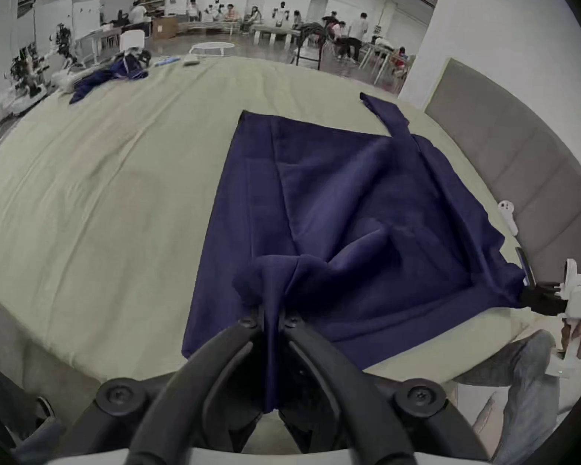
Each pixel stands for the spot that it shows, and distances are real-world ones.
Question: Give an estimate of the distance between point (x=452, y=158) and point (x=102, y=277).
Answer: 37.1 inches.

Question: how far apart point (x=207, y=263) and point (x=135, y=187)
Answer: 6.2 inches.

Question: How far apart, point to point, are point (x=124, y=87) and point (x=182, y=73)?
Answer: 7.9 inches.

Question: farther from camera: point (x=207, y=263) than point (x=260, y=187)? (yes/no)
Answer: No.

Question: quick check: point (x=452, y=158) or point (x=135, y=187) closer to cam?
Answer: Point (x=135, y=187).

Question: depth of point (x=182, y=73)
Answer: 19.6 inches.

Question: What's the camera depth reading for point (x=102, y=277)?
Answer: 6.2 inches.

